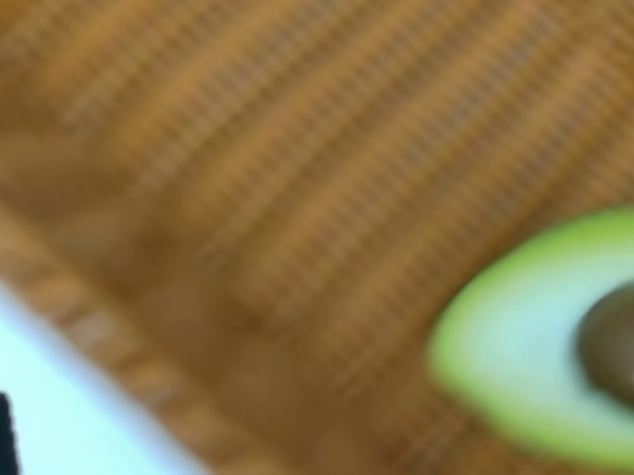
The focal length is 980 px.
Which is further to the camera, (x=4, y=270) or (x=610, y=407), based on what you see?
(x=610, y=407)

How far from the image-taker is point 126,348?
197 mm

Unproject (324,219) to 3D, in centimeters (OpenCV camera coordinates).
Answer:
(0.2, -0.5, 25.7)

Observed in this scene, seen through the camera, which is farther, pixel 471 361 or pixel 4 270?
pixel 471 361

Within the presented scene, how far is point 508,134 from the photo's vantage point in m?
0.264

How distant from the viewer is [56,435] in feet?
0.860

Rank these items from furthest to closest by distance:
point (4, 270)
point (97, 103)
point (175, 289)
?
point (97, 103), point (175, 289), point (4, 270)

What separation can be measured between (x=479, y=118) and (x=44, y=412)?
13.7cm

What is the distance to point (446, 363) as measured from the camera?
0.774 ft

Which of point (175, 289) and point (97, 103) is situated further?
point (97, 103)

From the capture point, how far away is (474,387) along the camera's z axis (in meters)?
0.234

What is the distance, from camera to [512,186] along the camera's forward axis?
0.263m

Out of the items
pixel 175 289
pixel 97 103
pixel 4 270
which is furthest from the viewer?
pixel 97 103

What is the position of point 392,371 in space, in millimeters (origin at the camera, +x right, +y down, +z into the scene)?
(20, 35, 258)

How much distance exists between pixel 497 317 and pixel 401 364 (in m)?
0.040

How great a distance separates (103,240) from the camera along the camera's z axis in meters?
0.217

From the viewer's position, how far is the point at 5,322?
0.263 meters

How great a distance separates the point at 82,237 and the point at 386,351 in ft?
0.287

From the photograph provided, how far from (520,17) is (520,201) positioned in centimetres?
5.2

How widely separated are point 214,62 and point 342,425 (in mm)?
98

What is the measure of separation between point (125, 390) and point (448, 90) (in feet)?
0.396

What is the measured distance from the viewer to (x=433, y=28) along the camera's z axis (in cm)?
26.5

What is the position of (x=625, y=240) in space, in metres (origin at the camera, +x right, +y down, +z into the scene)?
(0.069, 0.001, 0.219)
